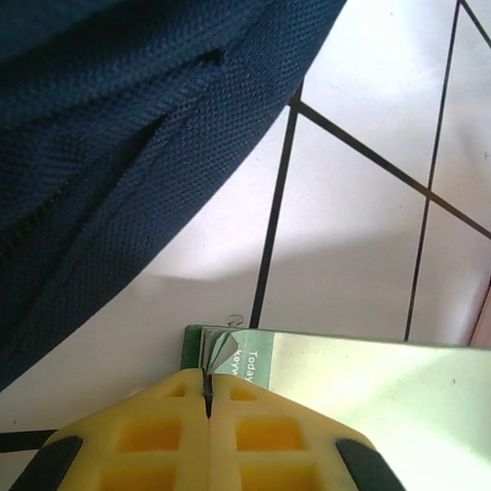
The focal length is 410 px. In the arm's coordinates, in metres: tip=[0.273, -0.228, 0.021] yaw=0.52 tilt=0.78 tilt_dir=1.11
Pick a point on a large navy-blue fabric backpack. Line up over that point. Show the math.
Large navy-blue fabric backpack: pixel (54, 135)
Spot straight below the gripper: (172, 378)
Error right in the picture ≈ -0.032 m
Error up in the picture ≈ 0.055 m
Picture right, in the arm's axes = (cos(yaw), sin(yaw)) = (cos(0.52), sin(0.52)) = (0.868, 0.497)
Picture up, in the arm's axes = (-sin(yaw), cos(yaw)) = (-0.497, 0.868)
Move = error right · picture right + error up · picture up = -0.032 · (0.868, 0.497) + 0.055 · (-0.497, 0.868) = (-0.055, 0.032) m
Target = tip + move = (0.273, -0.228) + (-0.055, 0.032) = (0.218, -0.196) m
Length of the move = √((-0.055)² + 0.032²) = 0.064 m
Lined up to begin with (within 0.02 m)? 0.064 ≥ 0.02, so no
